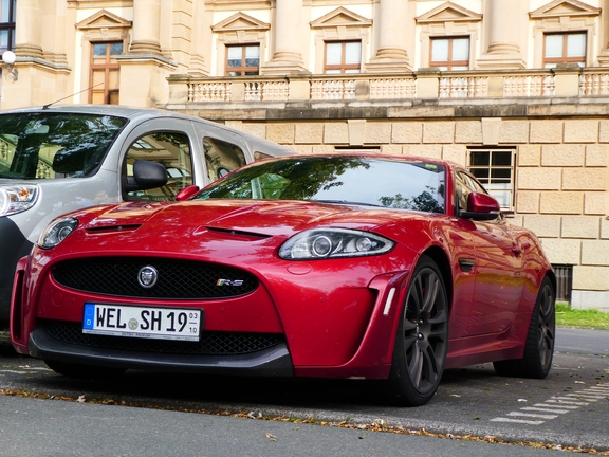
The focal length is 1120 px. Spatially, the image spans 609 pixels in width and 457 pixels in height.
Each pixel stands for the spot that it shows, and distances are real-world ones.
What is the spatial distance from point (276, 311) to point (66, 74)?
30.8 meters

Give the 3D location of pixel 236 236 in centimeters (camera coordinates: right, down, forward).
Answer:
(-32, 4, 533)

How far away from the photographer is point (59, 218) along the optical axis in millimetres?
5959

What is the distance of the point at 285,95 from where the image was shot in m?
29.4

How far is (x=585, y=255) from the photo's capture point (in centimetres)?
2630

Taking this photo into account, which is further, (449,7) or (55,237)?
(449,7)

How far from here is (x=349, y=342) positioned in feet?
17.0

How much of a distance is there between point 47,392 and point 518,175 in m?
22.4

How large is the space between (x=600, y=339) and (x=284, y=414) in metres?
10.9

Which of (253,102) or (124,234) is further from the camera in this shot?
(253,102)

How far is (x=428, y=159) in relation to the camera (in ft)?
23.8

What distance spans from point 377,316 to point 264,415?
2.26 feet

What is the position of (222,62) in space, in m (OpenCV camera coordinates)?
(-2.49, -5.02, 34.11)

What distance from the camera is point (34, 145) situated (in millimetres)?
8469

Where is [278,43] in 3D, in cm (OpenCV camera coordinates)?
(-75, -531, 3237)

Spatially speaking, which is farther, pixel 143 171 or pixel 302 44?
pixel 302 44

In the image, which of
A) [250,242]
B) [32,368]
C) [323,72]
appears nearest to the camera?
[250,242]

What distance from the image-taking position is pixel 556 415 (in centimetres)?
556

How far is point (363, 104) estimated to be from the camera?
92.9ft

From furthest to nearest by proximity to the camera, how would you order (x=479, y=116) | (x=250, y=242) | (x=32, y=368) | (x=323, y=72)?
1. (x=323, y=72)
2. (x=479, y=116)
3. (x=32, y=368)
4. (x=250, y=242)

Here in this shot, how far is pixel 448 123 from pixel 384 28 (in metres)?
4.92

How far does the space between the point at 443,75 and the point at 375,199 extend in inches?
867

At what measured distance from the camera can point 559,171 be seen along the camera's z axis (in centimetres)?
2659
